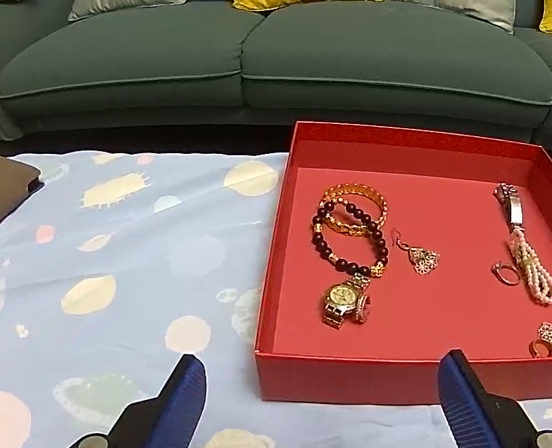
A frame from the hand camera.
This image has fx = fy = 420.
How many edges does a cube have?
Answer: 12 edges
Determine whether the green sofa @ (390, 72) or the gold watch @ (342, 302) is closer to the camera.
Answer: the gold watch
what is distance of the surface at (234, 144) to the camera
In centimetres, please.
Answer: 117.4 cm
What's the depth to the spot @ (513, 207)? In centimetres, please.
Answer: 32.3 cm
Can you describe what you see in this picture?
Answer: An open red box holding bracelets, a watch and other jewelry sits on a light blue patterned cloth, with a dark green sofa behind it.
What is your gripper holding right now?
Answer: Nothing
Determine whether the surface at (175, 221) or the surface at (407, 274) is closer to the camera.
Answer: the surface at (407, 274)
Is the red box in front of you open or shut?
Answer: Open
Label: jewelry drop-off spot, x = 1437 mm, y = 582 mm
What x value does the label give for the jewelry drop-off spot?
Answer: The label gives an x value of 1437 mm.
